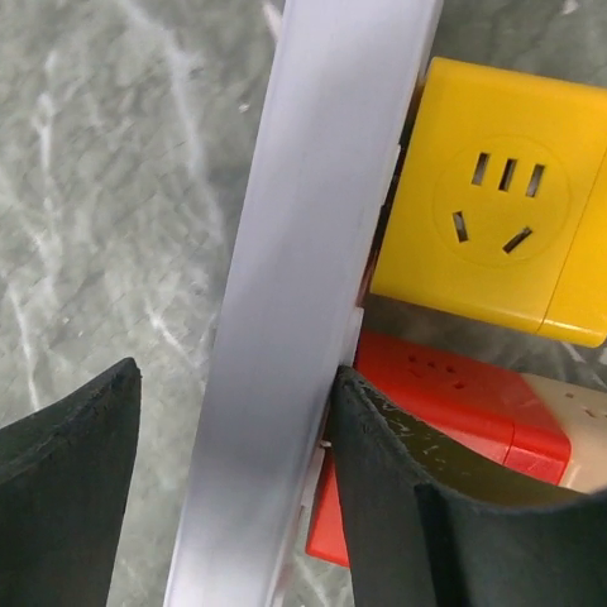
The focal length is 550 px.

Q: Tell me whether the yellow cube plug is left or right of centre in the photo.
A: right
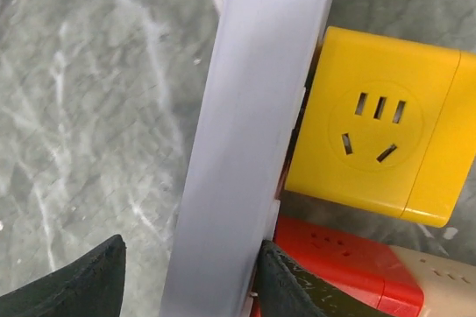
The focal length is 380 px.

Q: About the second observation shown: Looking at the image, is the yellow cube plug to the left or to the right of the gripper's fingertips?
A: right
